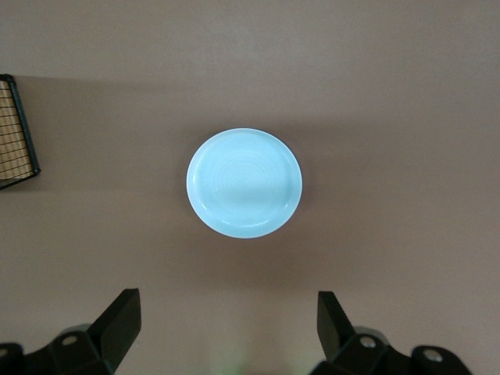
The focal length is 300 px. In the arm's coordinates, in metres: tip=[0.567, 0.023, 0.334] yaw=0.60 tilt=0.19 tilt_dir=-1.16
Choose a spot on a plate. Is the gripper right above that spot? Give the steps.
Plate: pixel (244, 181)
Spot straight below the gripper: (250, 162)
Error right in the image ≈ -0.011 m
Error up in the image ≈ -0.031 m
Image right, in the arm's axes = (cos(yaw), sin(yaw)) = (cos(0.60), sin(0.60)) = (0.825, 0.565)
Image up, in the arm's axes = (-sin(yaw), cos(yaw)) = (-0.565, 0.825)
Move = error right · image right + error up · image up = -0.011 · (0.825, 0.565) + (-0.031) · (-0.565, 0.825) = (0.008, -0.032) m
Target = tip + move = (0.567, 0.023) + (0.008, -0.032) = (0.575, -0.009) m
Length of the move = √(0.008² + (-0.032)²) = 0.033 m
Lined up (within 0.02 m)? 0.033 ≥ 0.02, so no
